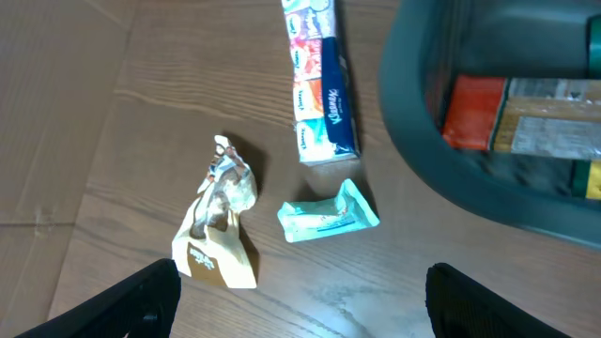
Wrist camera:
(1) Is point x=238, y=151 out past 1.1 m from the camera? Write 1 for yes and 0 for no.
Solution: 0
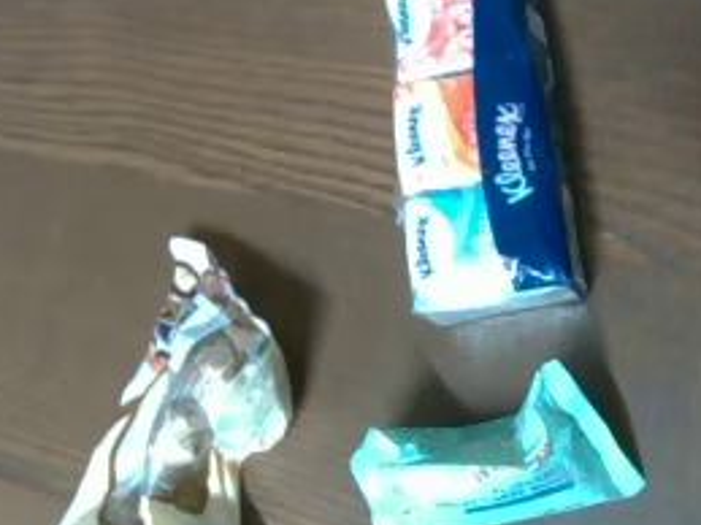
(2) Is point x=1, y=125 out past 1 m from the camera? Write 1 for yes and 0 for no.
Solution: 0
